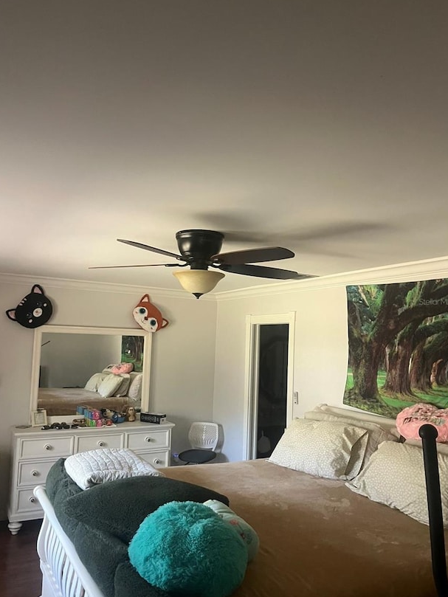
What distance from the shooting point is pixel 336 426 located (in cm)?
322

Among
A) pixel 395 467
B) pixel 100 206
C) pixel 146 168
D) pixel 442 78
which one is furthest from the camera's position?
pixel 395 467

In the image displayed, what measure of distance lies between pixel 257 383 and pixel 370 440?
1.87 meters

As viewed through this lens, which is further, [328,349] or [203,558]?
[328,349]

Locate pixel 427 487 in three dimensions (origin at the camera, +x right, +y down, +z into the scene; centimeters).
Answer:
(55, 51, 126)

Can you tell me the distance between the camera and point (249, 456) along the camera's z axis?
15.6 ft

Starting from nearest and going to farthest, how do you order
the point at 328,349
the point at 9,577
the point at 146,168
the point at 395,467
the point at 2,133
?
1. the point at 2,133
2. the point at 146,168
3. the point at 395,467
4. the point at 9,577
5. the point at 328,349

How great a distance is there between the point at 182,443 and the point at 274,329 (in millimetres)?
1630

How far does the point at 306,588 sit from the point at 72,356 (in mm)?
3444

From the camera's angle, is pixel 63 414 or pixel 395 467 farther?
pixel 63 414

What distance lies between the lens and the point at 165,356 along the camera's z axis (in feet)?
16.7

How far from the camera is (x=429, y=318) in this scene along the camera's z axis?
10.3 ft

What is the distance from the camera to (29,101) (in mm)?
1144

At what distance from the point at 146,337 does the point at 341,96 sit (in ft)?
13.5

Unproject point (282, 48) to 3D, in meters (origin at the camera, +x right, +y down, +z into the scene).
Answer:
(0.12, -0.49, 0.92)

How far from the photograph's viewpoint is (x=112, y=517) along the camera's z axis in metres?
1.90

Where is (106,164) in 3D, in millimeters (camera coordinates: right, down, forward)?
(-391, -445, 1545)

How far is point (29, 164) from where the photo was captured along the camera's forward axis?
1.55m

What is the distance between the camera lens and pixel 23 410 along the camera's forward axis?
14.1ft

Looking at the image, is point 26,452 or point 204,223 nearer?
point 204,223

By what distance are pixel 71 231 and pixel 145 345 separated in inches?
104

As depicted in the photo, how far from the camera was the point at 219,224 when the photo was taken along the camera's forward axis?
2.24 m

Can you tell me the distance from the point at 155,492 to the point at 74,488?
550 millimetres
